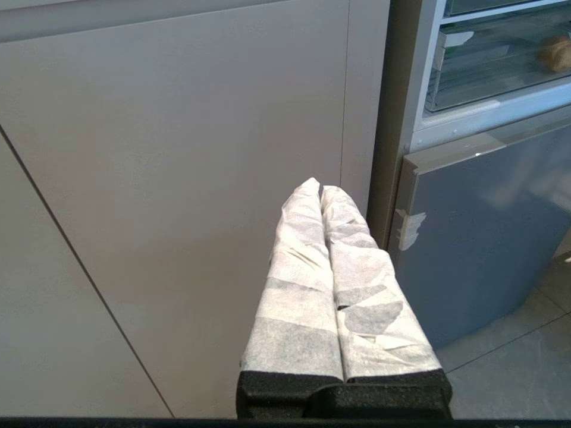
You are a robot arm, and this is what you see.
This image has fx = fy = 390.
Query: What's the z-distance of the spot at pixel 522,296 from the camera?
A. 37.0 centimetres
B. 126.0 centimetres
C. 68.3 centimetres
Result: B
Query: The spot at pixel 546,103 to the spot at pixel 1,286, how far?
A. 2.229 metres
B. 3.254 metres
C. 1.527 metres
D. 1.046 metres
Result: D
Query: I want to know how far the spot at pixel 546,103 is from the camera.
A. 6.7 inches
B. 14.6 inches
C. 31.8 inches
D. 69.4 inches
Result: C
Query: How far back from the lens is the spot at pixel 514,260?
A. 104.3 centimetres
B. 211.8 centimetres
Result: A
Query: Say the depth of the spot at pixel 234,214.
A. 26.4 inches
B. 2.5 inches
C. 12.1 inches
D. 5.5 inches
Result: A
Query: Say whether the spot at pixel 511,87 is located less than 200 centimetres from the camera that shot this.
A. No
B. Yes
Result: B
